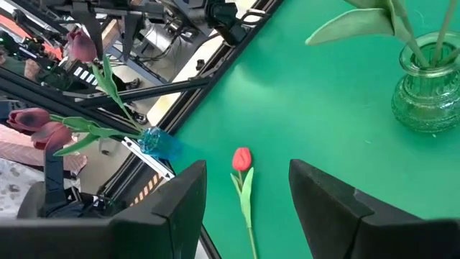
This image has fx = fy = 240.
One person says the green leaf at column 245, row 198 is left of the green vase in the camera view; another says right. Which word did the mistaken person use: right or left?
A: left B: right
B
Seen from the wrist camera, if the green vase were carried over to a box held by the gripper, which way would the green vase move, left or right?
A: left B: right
A
